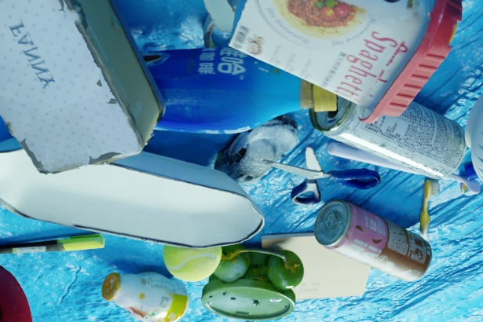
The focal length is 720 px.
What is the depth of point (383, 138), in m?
0.606
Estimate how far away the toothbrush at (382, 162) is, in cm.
73.9
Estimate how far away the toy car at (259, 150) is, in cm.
67.4
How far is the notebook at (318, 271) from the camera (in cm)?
95.1
